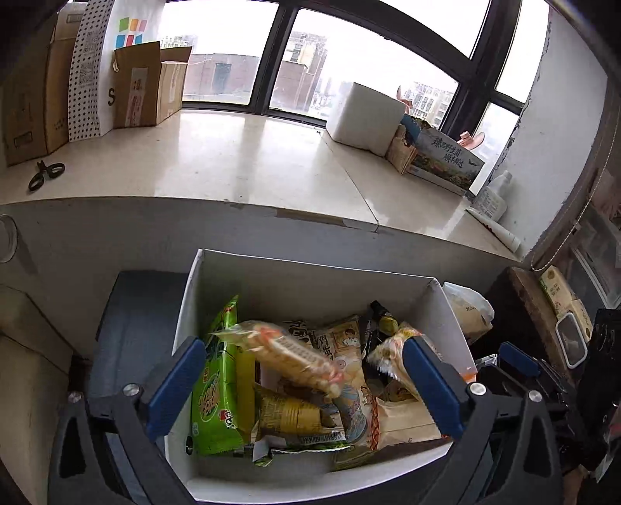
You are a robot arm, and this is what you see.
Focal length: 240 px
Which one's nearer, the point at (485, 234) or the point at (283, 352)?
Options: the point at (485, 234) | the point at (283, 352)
the point at (283, 352)
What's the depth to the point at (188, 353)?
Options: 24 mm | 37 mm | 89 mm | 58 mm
89 mm
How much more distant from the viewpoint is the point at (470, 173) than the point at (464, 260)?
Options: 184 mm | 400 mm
184 mm
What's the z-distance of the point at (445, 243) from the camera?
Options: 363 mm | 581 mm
363 mm
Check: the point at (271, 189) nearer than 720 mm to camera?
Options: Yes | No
Yes
